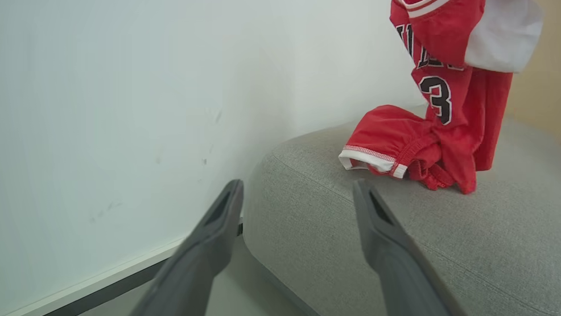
The distance from the camera to the spot at pixel (373,148) minus the distance to the seat at (442,257) comes out to 70mm.
The spot at pixel (380,97) sits 1021mm from the camera.
The distance from the camera to the spot at pixel (459,139) is 391mm.
In camera coordinates, the spot at pixel (322,216) has a depth of 421mm.
The distance from the camera to the spot at pixel (208,46) comes out to 499mm.
The spot at pixel (450,311) appears at a camera distance of 61mm.
The spot at pixel (157,94) lies at roughly 468mm from the camera.
